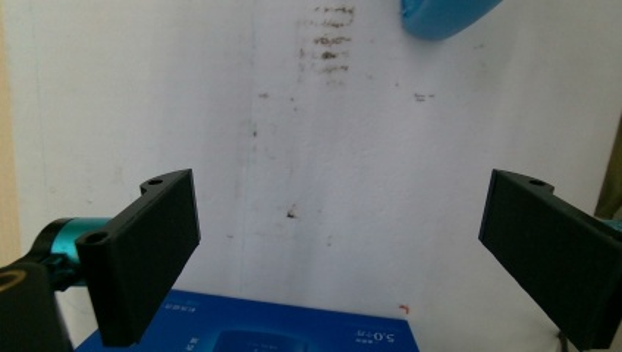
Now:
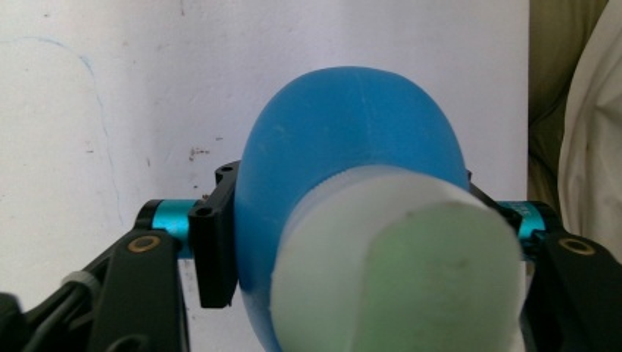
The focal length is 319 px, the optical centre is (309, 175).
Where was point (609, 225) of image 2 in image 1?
out of view
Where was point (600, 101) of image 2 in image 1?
out of view
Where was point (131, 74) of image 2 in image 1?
out of view
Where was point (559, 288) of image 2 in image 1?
on the gripper
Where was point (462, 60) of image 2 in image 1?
out of view
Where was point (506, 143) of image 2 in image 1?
out of view
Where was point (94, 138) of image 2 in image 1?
out of view
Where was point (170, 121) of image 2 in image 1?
out of view
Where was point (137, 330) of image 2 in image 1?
on the gripper
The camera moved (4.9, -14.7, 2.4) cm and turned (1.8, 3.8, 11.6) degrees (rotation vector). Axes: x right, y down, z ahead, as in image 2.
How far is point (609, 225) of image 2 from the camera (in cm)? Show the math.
Same point in image 1: out of view, so can't triangulate
Depth by eye: about 31.6 cm
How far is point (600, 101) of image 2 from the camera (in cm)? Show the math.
Same point in image 1: out of view, so can't triangulate
Depth by eye: about 30.8 cm
